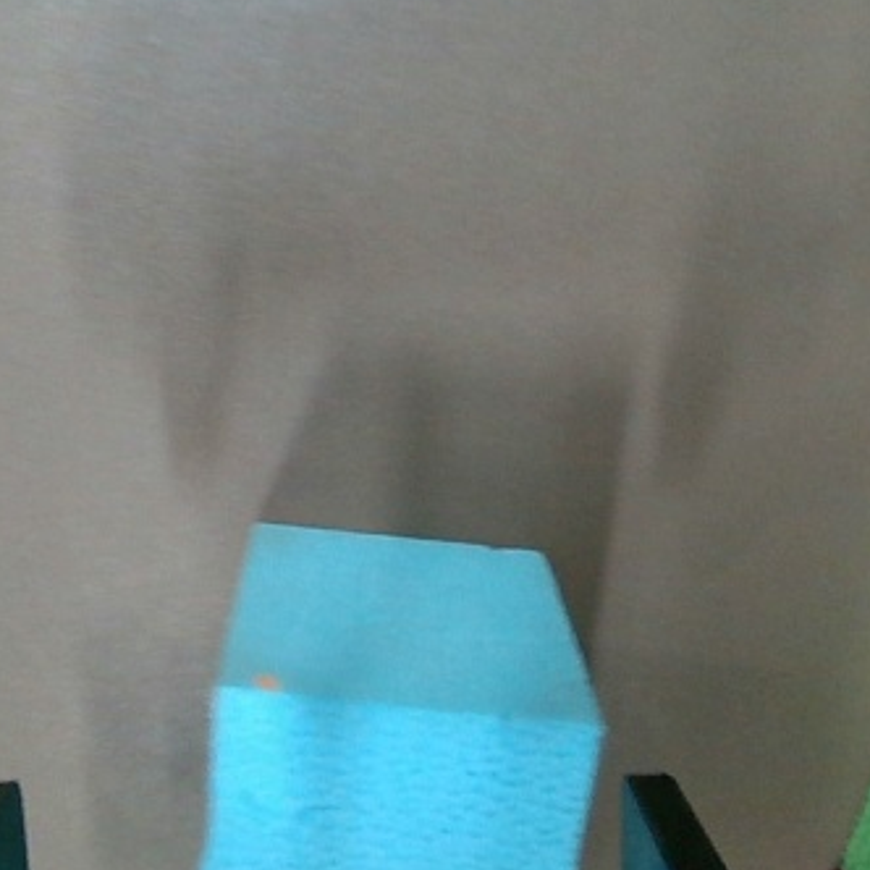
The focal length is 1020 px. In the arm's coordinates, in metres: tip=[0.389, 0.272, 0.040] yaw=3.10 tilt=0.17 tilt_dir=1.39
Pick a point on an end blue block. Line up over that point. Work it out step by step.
End blue block: pixel (397, 737)
Going straight down, the gripper lands at: (326, 792)
Error right in the picture ≈ 0.011 m
Error up in the picture ≈ 0.023 m
Picture right, in the arm's axes = (cos(yaw), sin(yaw)) = (cos(3.10), sin(3.10)) = (-0.999, 0.042)
Picture up, in the arm's axes = (-sin(yaw), cos(yaw)) = (-0.042, -0.999)
Move = error right × picture right + error up × picture up = 0.011 × (-0.999, 0.042) + 0.023 × (-0.042, -0.999) = (-0.012, -0.023) m
New position = tip + move = (0.389, 0.272) + (-0.012, -0.023) = (0.377, 0.249) m
Length of the move = √((-0.012)² + (-0.023)²) = 0.026 m
Lined up before the move (within 0.02 m)? 0.026 ≥ 0.02, so no
